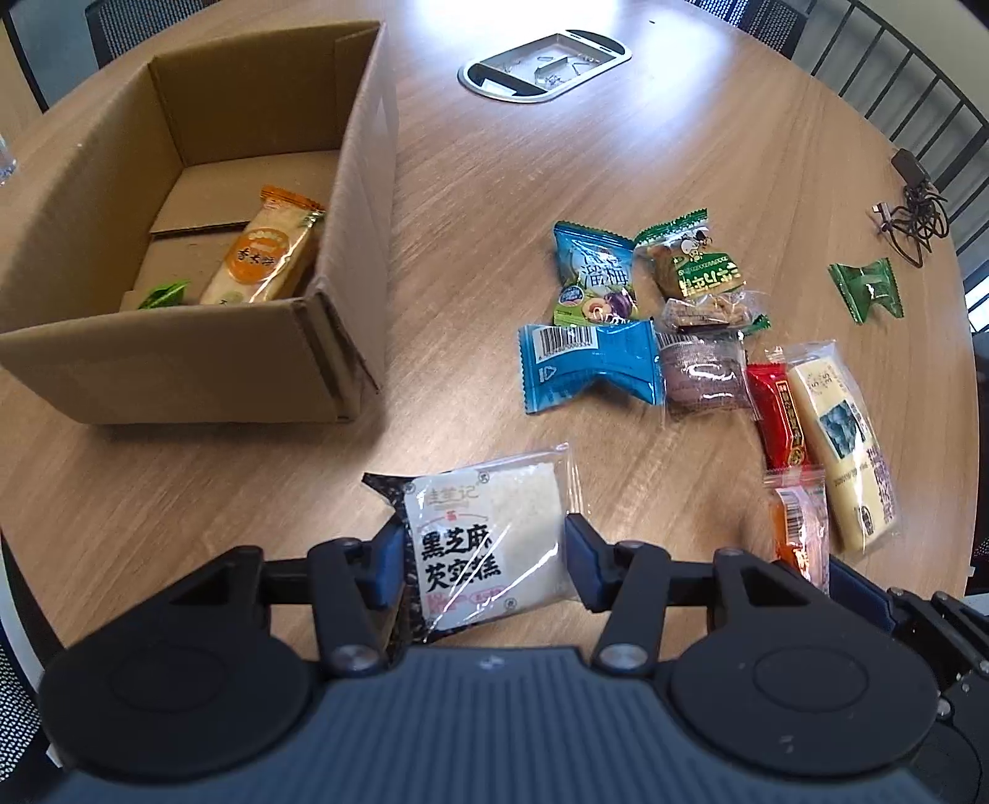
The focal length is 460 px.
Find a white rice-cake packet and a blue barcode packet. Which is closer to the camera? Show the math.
White rice-cake packet: at (486, 526), depth ≈ 14.3 cm
Blue barcode packet: at (561, 359), depth ≈ 20.6 cm
Comparison: 14.3 < 20.6
Closer: white rice-cake packet
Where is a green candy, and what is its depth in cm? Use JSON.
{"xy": [866, 286], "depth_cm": 26.2}
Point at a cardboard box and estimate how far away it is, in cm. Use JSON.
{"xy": [159, 185], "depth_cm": 20.9}
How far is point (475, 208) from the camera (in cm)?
25.4
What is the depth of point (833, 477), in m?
0.203
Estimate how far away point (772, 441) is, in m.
0.213
